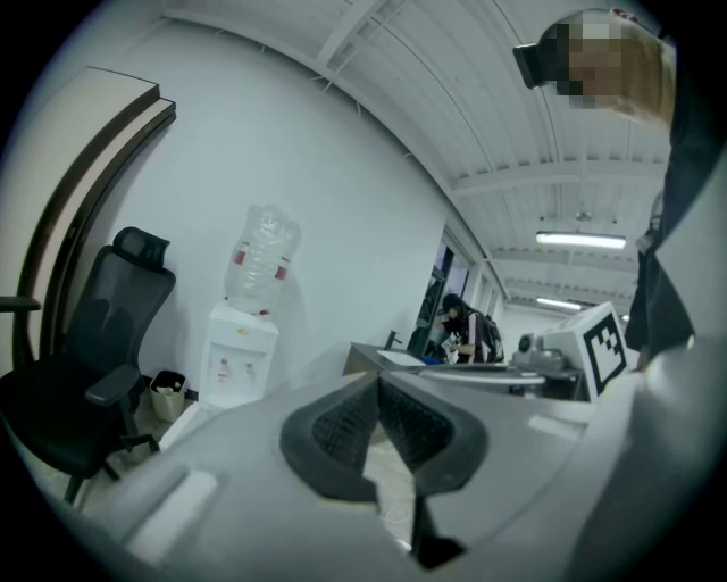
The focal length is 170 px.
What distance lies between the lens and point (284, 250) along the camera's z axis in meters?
0.682

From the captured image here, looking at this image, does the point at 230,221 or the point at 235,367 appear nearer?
the point at 235,367

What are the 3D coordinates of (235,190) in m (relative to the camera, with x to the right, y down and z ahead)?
(-0.786, -0.590, 0.779)

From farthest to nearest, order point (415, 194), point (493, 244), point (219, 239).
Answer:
point (493, 244)
point (415, 194)
point (219, 239)

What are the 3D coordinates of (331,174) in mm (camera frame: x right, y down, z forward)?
(-278, -858, 1118)

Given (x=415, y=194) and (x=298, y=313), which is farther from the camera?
(x=415, y=194)

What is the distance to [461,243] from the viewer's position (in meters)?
2.778

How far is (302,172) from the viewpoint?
99.7 cm

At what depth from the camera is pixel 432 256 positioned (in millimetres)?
1991

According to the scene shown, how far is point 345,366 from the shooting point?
4.045 feet

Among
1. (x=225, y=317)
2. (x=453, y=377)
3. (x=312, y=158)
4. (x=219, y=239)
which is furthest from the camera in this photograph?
(x=312, y=158)

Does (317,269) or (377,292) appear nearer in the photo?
(317,269)

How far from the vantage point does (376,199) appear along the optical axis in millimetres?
1386

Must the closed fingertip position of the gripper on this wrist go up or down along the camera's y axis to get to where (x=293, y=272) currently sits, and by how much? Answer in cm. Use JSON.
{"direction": "up", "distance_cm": 16.9}

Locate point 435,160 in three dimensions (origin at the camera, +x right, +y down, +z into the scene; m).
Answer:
(0.745, -1.437, 1.569)

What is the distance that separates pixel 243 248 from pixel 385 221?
3.908 ft

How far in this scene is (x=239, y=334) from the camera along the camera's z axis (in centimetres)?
55.7

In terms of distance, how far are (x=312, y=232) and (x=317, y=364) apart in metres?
0.984

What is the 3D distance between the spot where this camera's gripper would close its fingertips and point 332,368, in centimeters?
139.3

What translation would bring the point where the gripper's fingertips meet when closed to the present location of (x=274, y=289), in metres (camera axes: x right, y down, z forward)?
(-0.418, -0.056, 0.582)

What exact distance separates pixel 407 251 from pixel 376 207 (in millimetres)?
549

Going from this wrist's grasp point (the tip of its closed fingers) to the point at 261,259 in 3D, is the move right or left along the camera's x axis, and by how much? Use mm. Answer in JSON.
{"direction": "left", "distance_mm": 440}

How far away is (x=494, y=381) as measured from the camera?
0.097 meters

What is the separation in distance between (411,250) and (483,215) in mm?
1554

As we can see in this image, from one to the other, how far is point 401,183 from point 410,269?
0.892m

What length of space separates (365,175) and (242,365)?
5.055 ft

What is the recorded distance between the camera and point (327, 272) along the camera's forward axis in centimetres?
121.3
